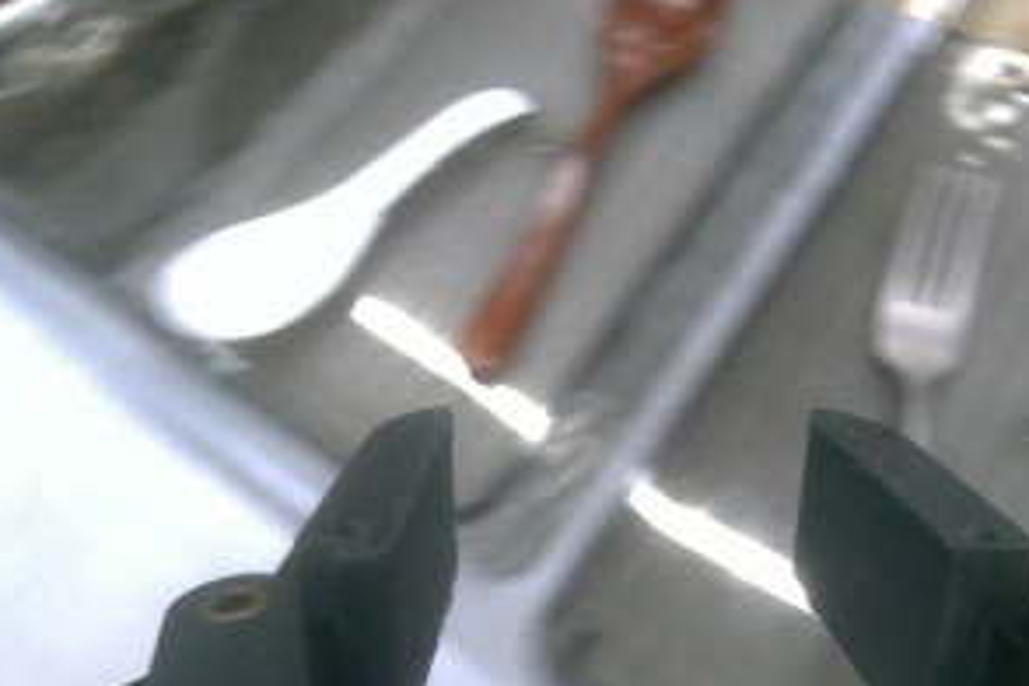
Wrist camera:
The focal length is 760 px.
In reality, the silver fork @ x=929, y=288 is 0.028 m wide.
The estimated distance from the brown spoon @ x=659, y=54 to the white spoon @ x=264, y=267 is 0.147 m.
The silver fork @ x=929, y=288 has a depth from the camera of 0.229 m.
